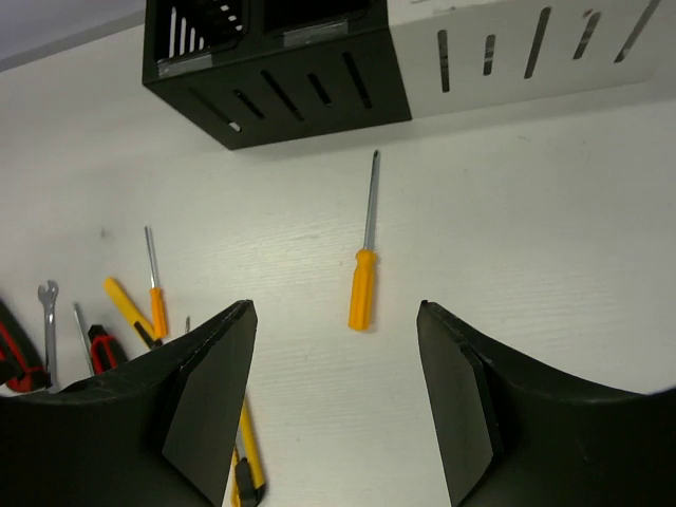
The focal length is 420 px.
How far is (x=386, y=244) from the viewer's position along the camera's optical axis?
0.367m

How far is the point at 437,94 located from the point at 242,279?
0.241 meters

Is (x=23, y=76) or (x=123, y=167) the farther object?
(x=23, y=76)

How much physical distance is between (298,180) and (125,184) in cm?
21.0

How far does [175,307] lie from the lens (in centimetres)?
41.7

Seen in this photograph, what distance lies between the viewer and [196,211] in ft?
1.409

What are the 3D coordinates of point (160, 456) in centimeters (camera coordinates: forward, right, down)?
(7.3, -3.1, 3.6)

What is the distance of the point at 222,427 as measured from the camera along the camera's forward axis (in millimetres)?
109

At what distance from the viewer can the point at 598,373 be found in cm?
30.4

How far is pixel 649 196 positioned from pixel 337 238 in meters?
0.249

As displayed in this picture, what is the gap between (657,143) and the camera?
0.319 metres

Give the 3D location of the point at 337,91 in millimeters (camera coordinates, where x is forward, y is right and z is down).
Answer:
(328, 3, -127)

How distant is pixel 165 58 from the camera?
0.308 metres

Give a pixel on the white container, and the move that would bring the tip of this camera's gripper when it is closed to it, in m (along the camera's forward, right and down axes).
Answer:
(527,54), offset (0.143, 0.137, -0.161)

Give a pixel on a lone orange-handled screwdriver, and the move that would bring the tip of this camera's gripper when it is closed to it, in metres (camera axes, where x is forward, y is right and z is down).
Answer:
(364,264), offset (0.209, 0.026, -0.010)

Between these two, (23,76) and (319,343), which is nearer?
(319,343)

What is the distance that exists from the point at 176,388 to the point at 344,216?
0.310m

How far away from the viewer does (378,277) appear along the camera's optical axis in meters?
0.364
